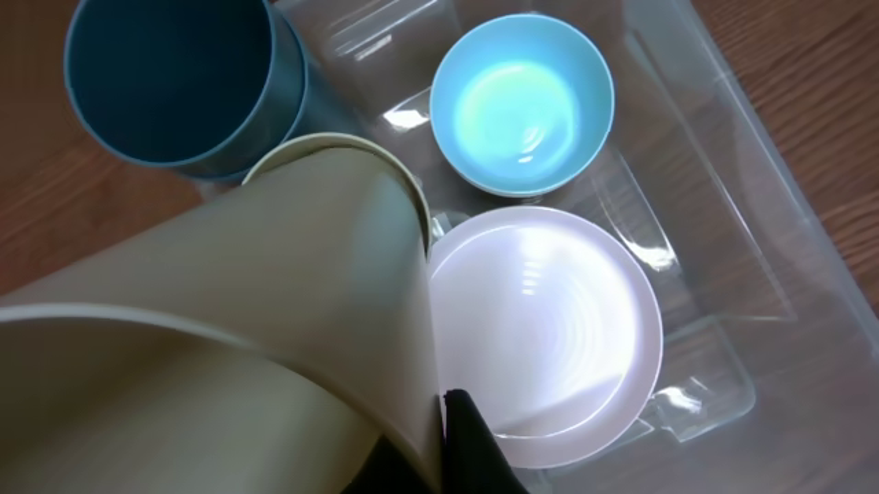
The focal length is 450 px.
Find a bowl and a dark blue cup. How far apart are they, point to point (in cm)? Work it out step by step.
Bowl: at (522, 102), depth ~ 32.5 cm
Dark blue cup: at (173, 76), depth ~ 21.3 cm
Difference across the image ~ 19.0 cm
Depth difference = 32.5 - 21.3 = 11.2 cm
Distance = sqrt(difference across the image**2 + depth difference**2) = sqrt(19.0**2 + 11.2**2) = 22.1 cm
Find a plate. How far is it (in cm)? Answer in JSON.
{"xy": [541, 330], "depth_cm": 33.2}
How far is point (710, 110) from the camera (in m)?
0.347
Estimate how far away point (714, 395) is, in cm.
33.9
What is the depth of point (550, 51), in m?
0.309
